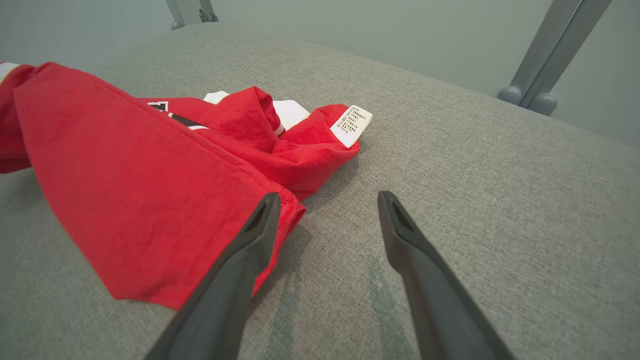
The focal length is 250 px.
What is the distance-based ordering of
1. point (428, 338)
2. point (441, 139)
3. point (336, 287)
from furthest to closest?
point (441, 139), point (336, 287), point (428, 338)

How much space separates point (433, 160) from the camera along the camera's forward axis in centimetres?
18.3

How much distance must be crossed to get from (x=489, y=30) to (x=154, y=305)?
1.926 ft

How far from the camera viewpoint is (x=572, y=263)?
132 mm

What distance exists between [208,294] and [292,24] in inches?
28.97

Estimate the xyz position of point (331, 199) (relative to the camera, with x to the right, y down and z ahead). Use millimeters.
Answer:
(8, 15, 165)

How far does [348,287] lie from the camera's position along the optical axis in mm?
132

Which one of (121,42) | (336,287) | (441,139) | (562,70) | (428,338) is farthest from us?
(121,42)

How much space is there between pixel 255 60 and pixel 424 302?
1.008 feet

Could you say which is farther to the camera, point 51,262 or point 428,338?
point 51,262

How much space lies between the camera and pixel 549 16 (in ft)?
1.182

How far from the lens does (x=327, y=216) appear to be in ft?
0.515

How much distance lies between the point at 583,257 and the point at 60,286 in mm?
320

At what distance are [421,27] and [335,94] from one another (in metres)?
0.369

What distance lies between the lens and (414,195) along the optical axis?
16.4cm

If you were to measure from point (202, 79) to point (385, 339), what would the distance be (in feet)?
0.967

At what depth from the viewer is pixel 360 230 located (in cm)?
15.1

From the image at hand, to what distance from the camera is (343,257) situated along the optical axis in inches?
5.57

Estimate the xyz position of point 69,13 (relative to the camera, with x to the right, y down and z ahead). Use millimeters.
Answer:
(-604, -397, 554)

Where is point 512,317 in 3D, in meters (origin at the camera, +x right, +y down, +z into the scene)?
(0.098, 0.071, 0.119)

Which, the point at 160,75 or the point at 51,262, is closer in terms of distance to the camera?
the point at 51,262

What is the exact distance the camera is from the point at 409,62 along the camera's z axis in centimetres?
54.0

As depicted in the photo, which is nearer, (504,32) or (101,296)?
(101,296)
